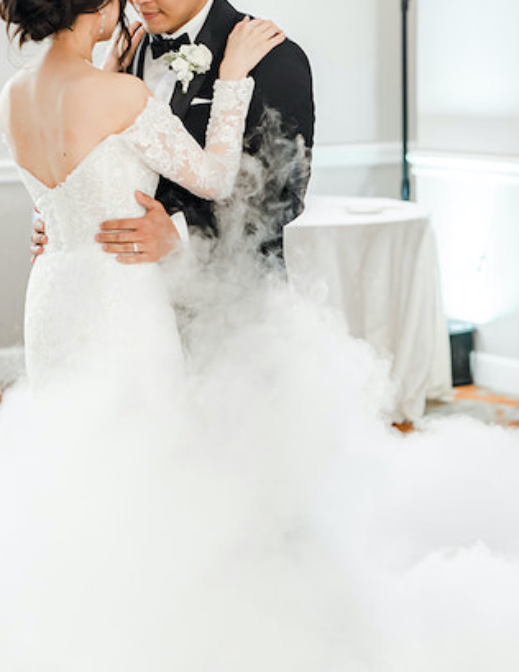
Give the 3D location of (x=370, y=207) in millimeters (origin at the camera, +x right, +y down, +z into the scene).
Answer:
(434, -505, 5364)

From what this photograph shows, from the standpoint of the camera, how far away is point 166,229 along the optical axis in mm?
2389

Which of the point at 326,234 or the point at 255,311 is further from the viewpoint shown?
the point at 326,234

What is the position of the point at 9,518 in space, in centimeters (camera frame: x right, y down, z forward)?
(-45, 33, 242)

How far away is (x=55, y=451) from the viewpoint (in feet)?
8.00

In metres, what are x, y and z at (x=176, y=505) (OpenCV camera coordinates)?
(-0.15, 0.30, 2.44)

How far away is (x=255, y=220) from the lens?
248 centimetres

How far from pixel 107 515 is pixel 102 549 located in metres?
0.07

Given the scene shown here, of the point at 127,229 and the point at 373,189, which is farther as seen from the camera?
the point at 373,189

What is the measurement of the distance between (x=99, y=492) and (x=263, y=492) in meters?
0.39

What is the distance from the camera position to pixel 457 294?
6021 mm

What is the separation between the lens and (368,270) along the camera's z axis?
16.2 feet

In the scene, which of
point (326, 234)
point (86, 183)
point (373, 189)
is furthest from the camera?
point (373, 189)

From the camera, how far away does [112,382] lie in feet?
7.95

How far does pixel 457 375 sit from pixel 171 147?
3.76 metres

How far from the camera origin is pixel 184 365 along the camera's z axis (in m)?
2.53

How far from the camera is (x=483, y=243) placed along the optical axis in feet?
19.2

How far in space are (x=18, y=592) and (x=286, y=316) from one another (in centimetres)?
77

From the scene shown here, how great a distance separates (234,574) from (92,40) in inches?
38.4

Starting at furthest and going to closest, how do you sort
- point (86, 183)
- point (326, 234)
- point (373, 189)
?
point (373, 189), point (326, 234), point (86, 183)

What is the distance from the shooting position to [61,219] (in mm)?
2406

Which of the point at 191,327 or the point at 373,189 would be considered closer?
the point at 191,327

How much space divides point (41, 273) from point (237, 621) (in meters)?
0.72
